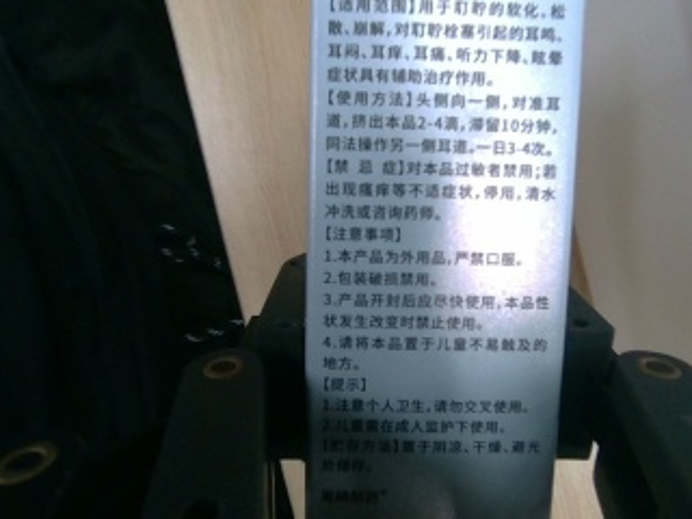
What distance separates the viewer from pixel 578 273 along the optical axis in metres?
0.218

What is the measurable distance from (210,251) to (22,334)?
9.7 cm

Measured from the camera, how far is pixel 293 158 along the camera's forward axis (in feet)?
0.710

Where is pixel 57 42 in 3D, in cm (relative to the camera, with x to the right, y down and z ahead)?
(-15.7, -11.9, 26.3)

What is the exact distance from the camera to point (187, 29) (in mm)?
217

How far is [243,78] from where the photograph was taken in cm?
21.6

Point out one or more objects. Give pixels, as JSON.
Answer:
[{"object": "narrow silver box", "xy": [442, 249]}]

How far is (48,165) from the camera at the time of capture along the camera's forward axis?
0.247 m

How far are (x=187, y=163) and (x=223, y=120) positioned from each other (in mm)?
63

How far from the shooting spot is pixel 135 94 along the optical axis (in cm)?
26.2

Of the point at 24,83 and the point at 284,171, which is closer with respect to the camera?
the point at 284,171

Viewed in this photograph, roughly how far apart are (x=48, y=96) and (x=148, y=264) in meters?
0.107

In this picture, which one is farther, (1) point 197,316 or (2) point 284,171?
(1) point 197,316

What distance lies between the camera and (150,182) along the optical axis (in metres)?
0.268

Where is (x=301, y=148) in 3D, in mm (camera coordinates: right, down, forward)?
(-20, -51, 215)

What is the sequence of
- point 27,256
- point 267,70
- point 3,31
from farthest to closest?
point 3,31 > point 27,256 > point 267,70

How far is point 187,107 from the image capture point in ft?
0.862

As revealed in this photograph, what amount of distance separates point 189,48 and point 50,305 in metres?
0.144
